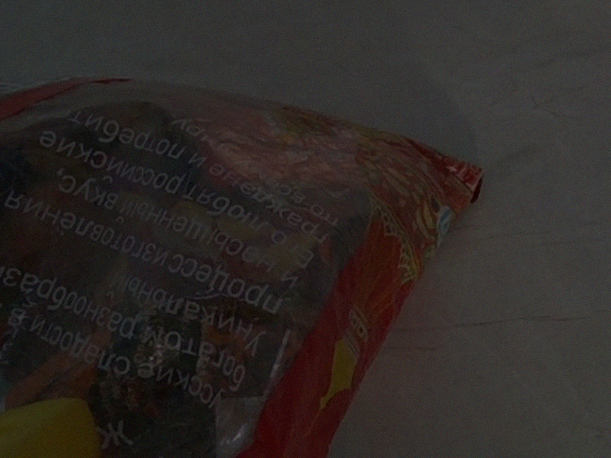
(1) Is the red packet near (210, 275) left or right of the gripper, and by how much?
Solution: 3.8 cm to the left or so.
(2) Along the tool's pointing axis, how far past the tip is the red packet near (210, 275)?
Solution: Roughly 3.8 cm.
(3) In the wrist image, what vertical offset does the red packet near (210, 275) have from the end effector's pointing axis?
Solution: 0.3 cm up in the tool frame.
